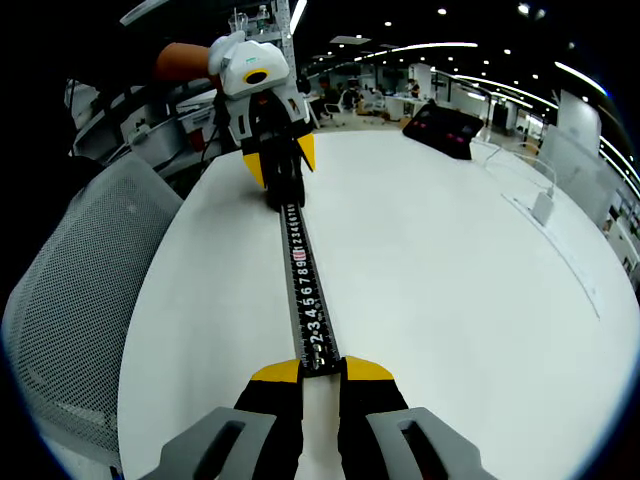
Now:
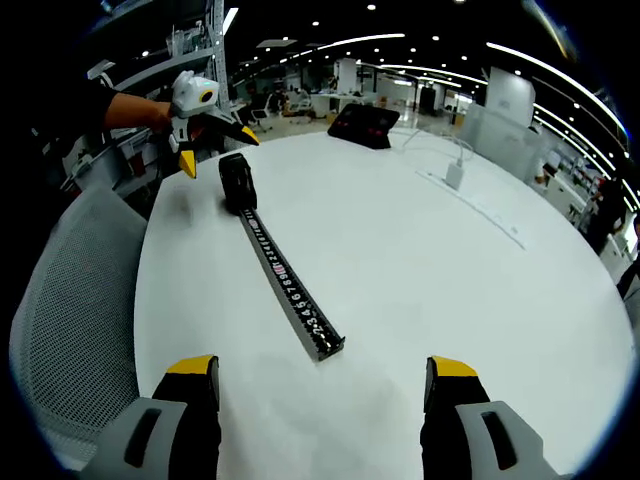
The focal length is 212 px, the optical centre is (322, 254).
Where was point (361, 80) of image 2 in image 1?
[435, 88]
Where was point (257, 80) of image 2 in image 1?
[331, 75]
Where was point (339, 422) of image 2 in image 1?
out of view
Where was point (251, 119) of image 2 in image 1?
[324, 112]
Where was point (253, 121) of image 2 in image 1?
[326, 114]
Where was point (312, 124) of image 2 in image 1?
[386, 126]
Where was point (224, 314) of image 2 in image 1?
[230, 340]
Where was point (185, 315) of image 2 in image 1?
[186, 325]
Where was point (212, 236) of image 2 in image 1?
[246, 231]
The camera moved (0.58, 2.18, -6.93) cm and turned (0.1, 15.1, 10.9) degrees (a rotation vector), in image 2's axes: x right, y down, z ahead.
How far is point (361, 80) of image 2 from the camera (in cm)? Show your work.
In image 1: (435, 88)
Lens distortion: too large to triangulate
Depth by eye ≈ 377.8 cm
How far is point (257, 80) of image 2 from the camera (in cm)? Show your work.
In image 1: (331, 75)
Lens distortion: too large to triangulate
Depth by eye ≈ 341.4 cm
